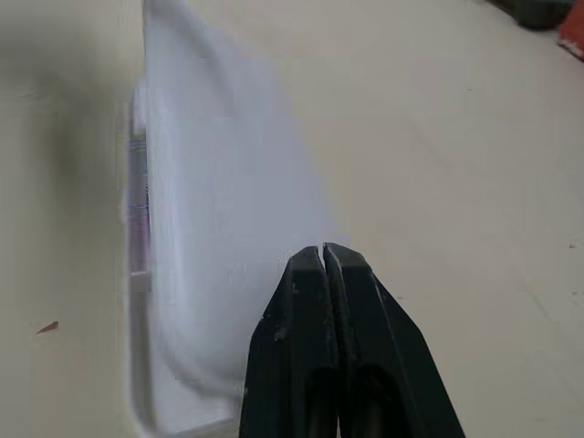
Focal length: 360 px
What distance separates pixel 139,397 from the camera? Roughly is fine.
About 12 cm.
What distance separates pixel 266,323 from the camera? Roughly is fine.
About 7 cm.
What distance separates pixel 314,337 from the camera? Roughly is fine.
About 6 cm.
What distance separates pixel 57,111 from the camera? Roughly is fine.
About 23 cm.
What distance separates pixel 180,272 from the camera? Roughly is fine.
About 11 cm.
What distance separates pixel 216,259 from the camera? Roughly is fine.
About 10 cm.
